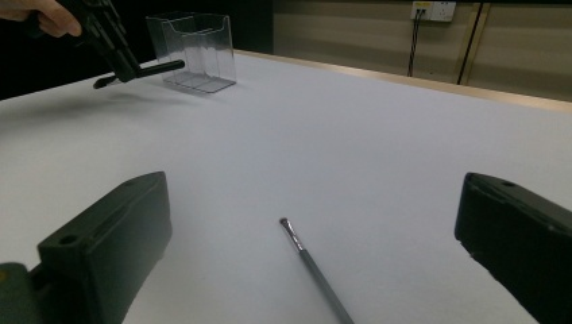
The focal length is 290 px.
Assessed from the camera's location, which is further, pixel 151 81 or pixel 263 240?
pixel 151 81

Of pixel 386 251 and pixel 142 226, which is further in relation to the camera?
pixel 386 251

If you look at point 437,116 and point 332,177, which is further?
point 437,116

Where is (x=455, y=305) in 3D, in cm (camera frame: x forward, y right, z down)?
(16.2, 9.4, 8.0)

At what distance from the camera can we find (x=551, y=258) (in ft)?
0.210

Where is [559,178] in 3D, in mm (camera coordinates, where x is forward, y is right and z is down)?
(246, 231, 15)

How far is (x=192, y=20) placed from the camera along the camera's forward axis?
0.459m

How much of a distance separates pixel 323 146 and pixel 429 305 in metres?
0.179

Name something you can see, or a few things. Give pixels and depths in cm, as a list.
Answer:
- stick (317, 270): 18.3 cm
- box (192, 46): 41.4 cm

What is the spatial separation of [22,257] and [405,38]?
5.066ft

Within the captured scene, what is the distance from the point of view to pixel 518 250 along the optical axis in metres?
0.072

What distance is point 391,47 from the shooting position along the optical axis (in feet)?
4.713

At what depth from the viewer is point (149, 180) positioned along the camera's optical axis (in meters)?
0.079

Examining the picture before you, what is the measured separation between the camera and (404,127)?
334 mm

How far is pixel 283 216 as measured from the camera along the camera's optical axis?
0.742ft

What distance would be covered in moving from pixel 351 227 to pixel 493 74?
144.3 cm

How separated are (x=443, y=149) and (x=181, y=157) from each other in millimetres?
266

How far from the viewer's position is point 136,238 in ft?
0.225
